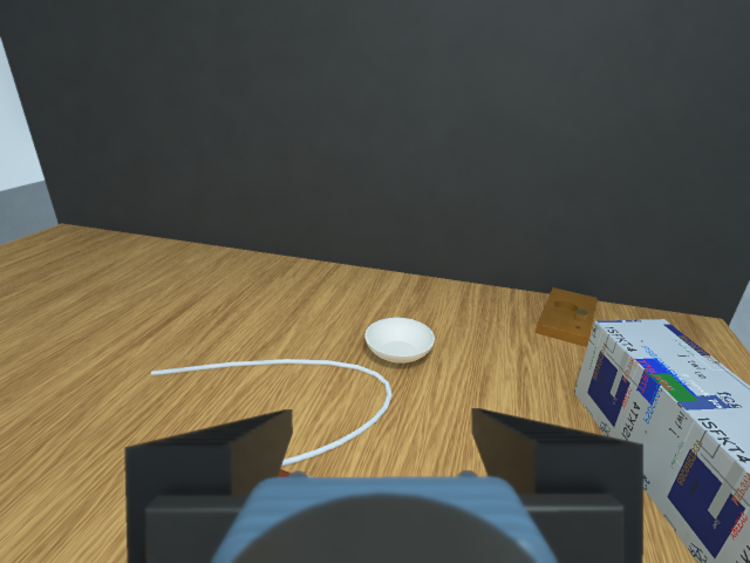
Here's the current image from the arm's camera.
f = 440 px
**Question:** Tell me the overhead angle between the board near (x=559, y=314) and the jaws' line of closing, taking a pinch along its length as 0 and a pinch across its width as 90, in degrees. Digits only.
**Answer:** 61

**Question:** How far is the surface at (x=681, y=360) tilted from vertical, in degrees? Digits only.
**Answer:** 90

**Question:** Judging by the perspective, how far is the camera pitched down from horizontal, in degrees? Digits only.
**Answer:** 27

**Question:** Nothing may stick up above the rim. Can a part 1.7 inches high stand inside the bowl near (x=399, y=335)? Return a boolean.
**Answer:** false

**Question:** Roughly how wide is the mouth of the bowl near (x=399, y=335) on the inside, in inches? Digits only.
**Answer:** 3.1

